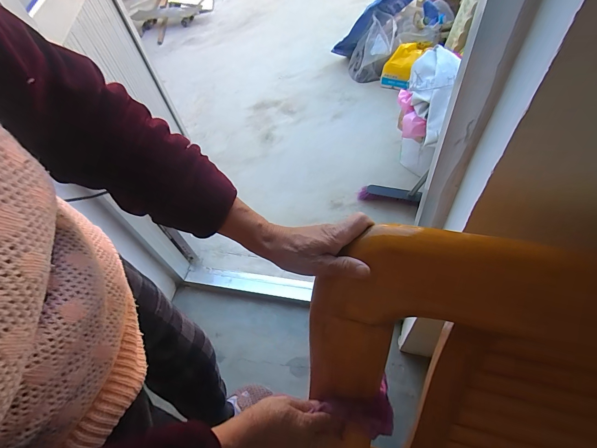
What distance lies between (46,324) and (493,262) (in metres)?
0.410

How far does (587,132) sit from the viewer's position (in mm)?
591

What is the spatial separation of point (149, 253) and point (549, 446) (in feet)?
3.493

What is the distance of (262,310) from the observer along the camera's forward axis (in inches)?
44.90

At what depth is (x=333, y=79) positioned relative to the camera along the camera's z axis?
1986 mm

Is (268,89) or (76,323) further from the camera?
(268,89)

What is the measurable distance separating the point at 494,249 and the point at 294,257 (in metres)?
0.204

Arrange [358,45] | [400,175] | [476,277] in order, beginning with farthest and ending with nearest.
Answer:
[358,45] → [400,175] → [476,277]

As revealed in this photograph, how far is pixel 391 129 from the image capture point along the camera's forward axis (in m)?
1.631

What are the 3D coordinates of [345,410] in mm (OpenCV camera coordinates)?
(68, 268, 449)

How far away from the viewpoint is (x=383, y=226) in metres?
0.359

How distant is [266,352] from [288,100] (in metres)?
1.534

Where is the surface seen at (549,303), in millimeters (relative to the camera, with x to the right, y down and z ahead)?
(242, 77, 301)

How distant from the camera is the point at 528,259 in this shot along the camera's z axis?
30.2 centimetres

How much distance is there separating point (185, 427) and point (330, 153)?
1356mm

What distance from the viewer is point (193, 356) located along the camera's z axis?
0.651m

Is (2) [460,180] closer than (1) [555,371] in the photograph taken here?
No

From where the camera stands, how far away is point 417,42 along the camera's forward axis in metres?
1.680

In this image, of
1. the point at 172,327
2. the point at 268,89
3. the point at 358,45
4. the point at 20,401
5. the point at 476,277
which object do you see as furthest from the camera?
the point at 268,89

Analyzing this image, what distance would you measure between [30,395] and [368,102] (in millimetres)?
1875

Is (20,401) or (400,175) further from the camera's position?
(400,175)

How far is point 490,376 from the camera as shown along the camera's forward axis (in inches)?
16.38

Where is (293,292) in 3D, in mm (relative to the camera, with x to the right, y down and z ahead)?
(-18, 246, 1122)
